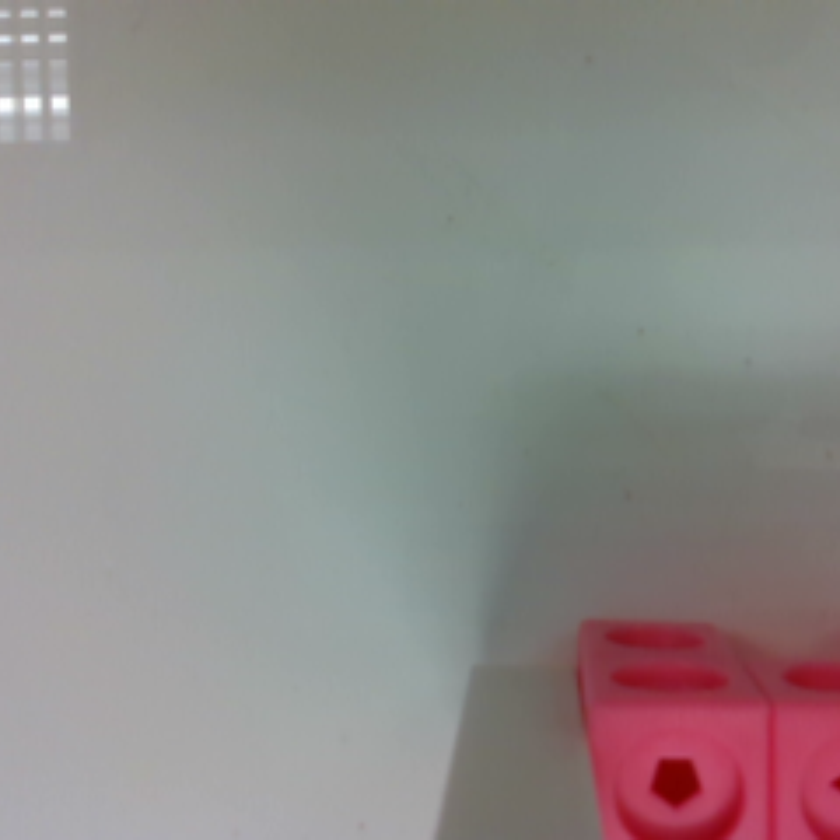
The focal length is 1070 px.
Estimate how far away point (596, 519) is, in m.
0.150
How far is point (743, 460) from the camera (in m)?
0.150
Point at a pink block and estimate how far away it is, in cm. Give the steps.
Pixel: (677, 712)
Edges: (589, 731), (768, 731)
Apparent size = 768 − 589 = 179 px
Physical size ≈ 1.9 cm
Distance from the camera = focal length × physical size / apparent size = 1070 × 1.9 / 179 = 11.4 cm
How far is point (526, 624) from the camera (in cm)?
15.1
